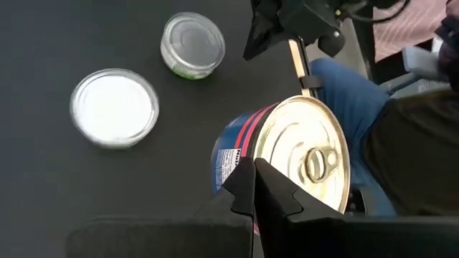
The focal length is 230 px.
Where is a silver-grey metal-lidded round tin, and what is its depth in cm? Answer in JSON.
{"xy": [113, 100], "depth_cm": 25.1}
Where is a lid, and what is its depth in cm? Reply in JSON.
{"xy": [302, 146], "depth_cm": 13.5}
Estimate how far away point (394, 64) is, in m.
1.745
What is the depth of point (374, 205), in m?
0.374
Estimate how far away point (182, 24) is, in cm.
31.3
